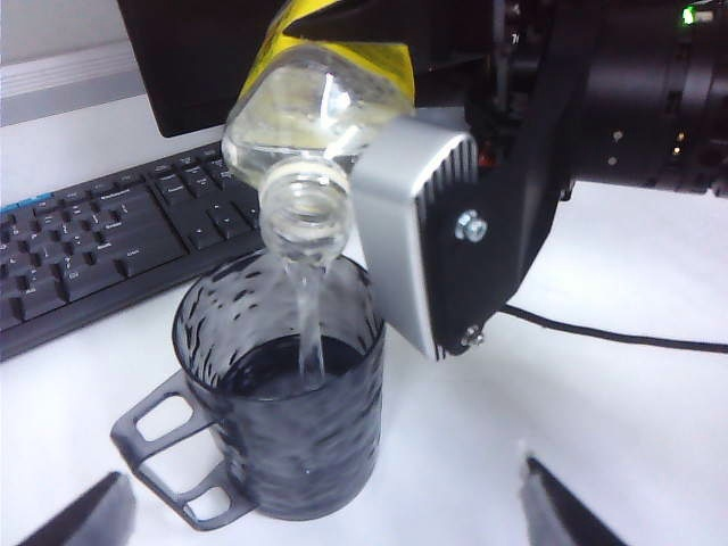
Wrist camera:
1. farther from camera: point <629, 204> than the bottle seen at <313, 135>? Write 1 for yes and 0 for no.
1
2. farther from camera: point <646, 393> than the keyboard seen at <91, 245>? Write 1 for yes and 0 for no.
0
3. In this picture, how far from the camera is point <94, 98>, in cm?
37.1 centimetres
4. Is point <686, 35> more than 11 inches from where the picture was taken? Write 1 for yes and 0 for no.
0
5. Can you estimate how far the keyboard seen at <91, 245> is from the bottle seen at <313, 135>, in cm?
23.9 centimetres
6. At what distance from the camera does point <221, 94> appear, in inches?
12.7 inches
